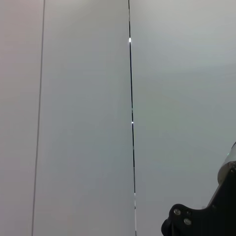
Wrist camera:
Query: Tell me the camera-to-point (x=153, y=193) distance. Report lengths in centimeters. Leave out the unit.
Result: 83.5
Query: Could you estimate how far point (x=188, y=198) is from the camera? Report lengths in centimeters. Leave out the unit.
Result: 79.2
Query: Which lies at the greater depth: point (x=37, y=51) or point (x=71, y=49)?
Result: point (x=71, y=49)
